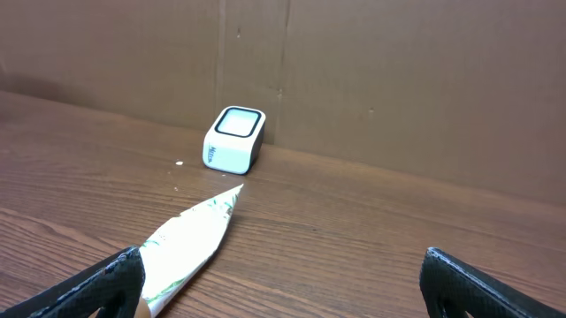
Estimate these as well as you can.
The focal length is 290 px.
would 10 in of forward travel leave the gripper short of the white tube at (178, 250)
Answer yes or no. No
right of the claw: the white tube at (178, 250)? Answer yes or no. No
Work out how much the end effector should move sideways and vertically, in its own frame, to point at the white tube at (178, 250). Left: 4.1 in, then down: 5.3 in
